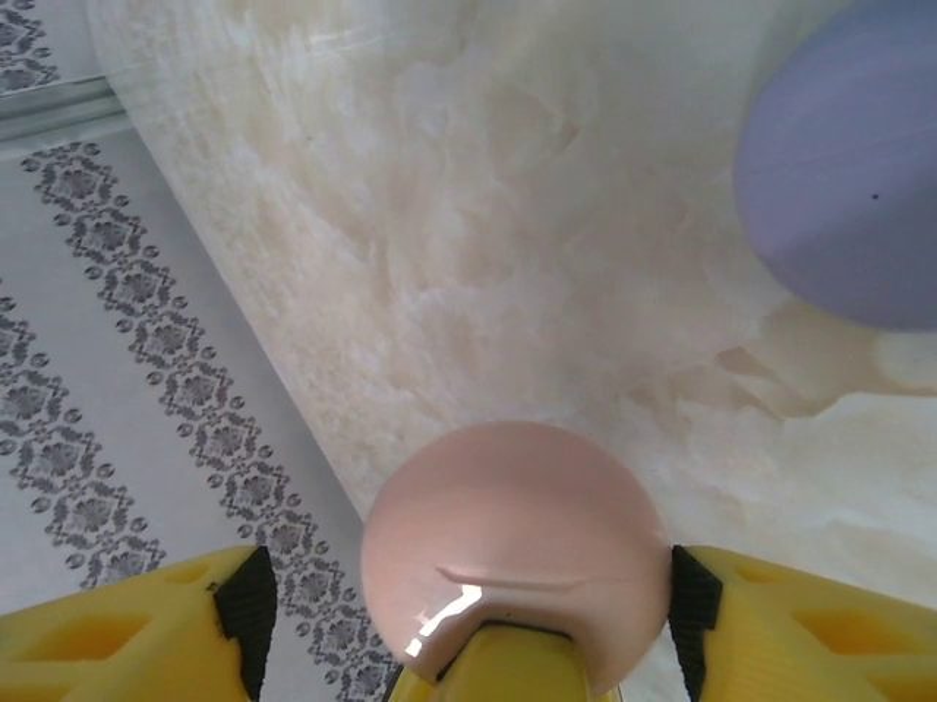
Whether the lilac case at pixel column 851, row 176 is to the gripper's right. Yes.
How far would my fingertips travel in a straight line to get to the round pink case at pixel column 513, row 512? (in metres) Roughly 0.017 m.
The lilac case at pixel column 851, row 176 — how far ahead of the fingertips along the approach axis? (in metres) Roughly 0.015 m.
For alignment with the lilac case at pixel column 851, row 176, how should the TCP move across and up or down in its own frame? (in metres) 0.054 m to the right; 0.060 m up.
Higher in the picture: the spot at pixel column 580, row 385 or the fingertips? The spot at pixel column 580, row 385.
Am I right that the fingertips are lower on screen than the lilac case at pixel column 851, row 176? Yes.
